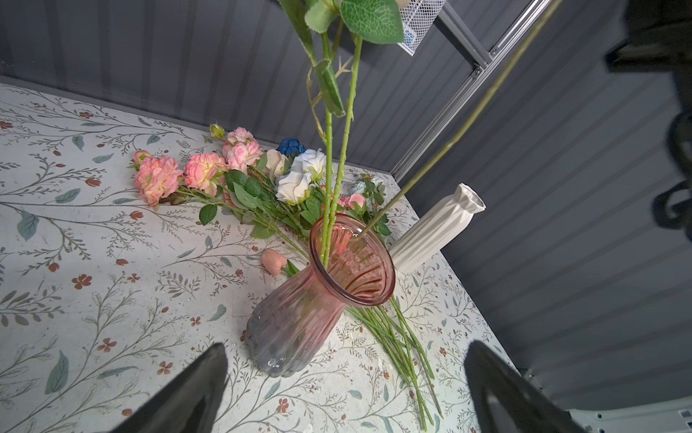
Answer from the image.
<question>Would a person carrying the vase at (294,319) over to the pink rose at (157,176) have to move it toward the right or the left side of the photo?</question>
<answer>left</answer>
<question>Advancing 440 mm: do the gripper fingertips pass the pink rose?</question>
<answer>yes</answer>
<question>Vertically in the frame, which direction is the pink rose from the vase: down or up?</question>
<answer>up</answer>
